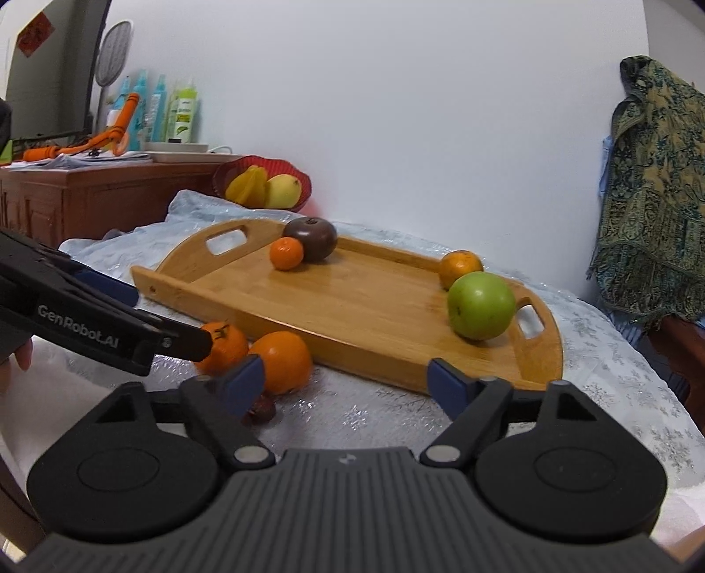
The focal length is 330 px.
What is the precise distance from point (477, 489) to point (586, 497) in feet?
0.07

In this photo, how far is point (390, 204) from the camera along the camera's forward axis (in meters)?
0.76

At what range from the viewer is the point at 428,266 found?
1.394 feet

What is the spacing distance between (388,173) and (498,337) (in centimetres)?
56.0

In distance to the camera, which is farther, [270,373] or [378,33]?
[378,33]

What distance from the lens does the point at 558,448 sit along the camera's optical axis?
51mm

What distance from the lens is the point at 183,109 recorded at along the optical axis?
67.2 centimetres

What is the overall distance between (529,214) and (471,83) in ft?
1.11

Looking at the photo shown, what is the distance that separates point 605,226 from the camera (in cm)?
58.6

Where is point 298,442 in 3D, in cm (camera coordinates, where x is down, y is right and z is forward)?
(8.7, -2.7, 16.0)

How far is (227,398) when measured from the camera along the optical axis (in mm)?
97

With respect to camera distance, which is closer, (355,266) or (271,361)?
(271,361)

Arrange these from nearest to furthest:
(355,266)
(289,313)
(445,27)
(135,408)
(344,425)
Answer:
1. (135,408)
2. (344,425)
3. (289,313)
4. (355,266)
5. (445,27)

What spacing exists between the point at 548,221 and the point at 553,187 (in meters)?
0.08

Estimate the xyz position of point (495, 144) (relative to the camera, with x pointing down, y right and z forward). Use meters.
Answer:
(-0.314, 0.336, 0.656)

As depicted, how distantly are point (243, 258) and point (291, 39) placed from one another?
2.289 feet

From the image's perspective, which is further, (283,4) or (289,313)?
(283,4)

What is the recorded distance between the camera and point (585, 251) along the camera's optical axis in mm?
660

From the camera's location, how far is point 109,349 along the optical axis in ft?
0.33

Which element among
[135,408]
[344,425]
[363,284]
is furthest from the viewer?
[363,284]

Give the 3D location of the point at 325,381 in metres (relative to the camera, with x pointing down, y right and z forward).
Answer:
(0.066, -0.016, 0.209)

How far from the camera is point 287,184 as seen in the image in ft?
2.03

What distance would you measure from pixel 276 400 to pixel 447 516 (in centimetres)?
16.2
